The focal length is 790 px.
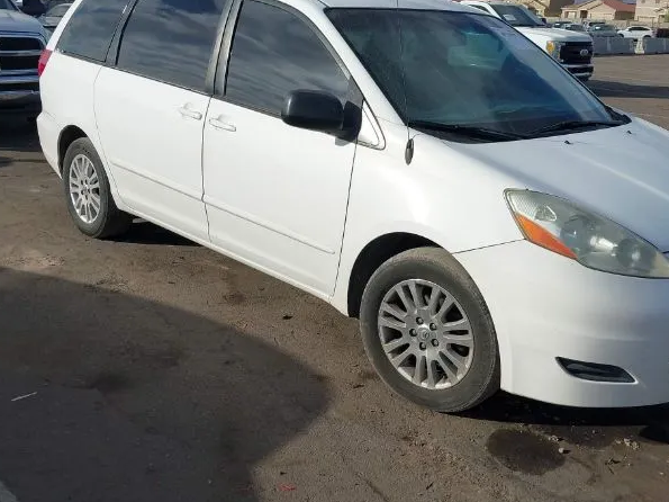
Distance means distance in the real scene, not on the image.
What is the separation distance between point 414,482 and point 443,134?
1.52 meters

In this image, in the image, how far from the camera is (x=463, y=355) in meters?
3.41

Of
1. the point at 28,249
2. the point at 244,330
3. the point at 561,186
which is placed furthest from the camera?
the point at 28,249

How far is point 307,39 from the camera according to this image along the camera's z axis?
4.04 metres

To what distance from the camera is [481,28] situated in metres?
4.65

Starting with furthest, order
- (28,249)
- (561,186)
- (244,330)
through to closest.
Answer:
1. (28,249)
2. (244,330)
3. (561,186)

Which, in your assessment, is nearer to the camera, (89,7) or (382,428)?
(382,428)

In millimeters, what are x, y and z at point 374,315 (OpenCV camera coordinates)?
(190, 300, 3665)

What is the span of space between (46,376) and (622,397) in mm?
2611

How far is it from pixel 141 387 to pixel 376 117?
5.46ft

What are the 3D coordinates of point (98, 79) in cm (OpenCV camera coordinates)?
(-157, -115, 532)

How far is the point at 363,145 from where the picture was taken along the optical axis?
11.9 feet

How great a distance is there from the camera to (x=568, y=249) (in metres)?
3.04

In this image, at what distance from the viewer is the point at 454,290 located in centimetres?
328

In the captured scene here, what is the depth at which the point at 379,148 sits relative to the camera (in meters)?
3.58

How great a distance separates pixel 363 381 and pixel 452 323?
27.3 inches

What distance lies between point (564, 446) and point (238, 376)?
1560 mm

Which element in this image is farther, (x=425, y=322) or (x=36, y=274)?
(x=36, y=274)

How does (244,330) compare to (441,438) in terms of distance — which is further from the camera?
(244,330)

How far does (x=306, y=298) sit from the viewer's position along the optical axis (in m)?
4.82

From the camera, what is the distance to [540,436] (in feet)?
11.1

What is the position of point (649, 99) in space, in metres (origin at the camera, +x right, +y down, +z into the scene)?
(7.02, -3.37, 16.98)

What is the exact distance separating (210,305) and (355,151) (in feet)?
5.03
